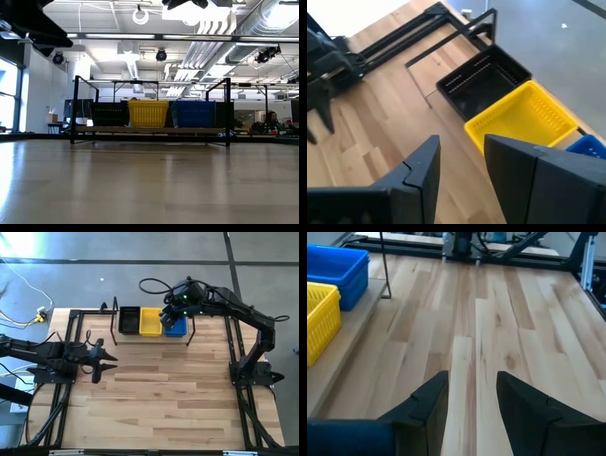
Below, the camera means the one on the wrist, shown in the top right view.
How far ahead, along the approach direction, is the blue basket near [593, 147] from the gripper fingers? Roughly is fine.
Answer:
It's 20 cm.
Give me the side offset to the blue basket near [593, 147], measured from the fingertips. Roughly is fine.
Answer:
Approximately 23 cm to the right.
